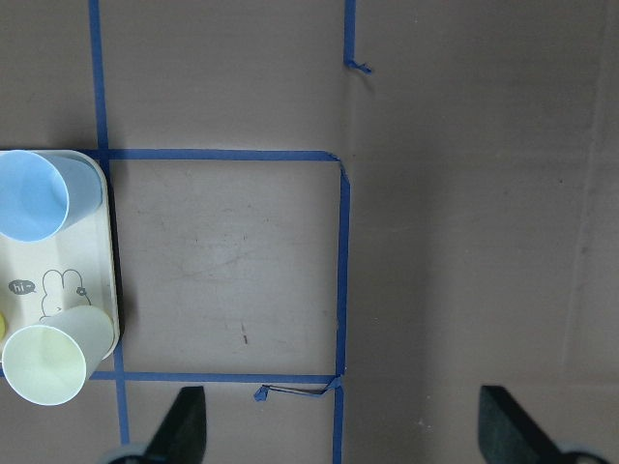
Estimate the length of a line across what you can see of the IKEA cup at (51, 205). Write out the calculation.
Actual size ≈ 7.3 cm
Opposite edges: (51, 154), (51, 236)
Size in the image = 236 − 154 = 82 px
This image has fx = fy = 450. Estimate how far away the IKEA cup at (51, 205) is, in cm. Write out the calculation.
Distance = focal length × actual size ÷ size in the image = 450 × 7.3 ÷ 82 = 40.1 cm
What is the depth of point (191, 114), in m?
0.43
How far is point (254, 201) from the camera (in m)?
0.45
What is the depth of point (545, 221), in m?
0.45
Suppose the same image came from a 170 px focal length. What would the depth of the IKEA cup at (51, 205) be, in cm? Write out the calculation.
Distance = focal length × actual size ÷ size in the image = 170 × 7.3 ÷ 82 = 15.1 cm
